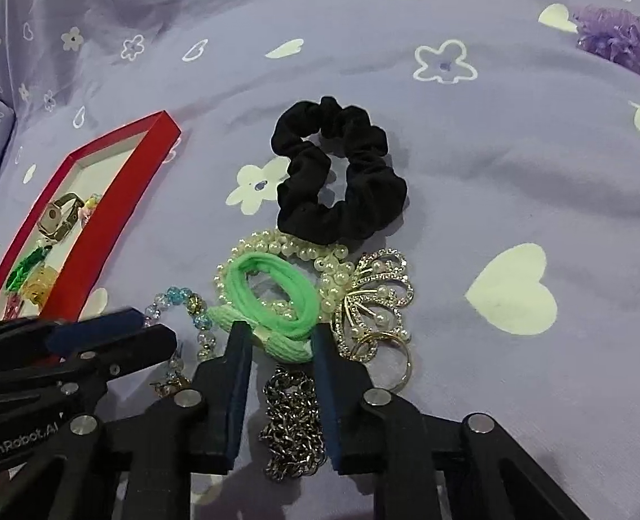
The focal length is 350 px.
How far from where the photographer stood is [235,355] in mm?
101

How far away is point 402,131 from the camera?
175 millimetres

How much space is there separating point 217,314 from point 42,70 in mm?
641

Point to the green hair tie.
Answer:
(276, 301)

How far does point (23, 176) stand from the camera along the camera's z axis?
1.407 feet

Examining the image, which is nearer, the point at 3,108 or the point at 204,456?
the point at 204,456

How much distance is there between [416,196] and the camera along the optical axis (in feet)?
0.506

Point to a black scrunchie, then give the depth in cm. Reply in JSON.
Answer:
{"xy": [338, 177], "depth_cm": 16.8}

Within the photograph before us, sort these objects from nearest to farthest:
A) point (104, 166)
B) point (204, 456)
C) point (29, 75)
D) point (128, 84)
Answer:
point (204, 456) → point (104, 166) → point (128, 84) → point (29, 75)

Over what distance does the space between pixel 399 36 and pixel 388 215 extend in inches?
6.68

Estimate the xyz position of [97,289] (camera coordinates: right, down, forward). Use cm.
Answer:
(-15.4, 2.3, 20.7)

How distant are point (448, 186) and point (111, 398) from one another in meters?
0.201

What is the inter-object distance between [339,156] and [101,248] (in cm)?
18.3

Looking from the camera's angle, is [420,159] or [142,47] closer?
[420,159]

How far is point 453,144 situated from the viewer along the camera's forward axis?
0.158 metres

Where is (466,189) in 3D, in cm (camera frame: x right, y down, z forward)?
(6.7, -3.1, 14.6)

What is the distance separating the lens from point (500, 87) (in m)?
0.166

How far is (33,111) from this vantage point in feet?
1.540

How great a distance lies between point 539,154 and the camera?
13.4cm
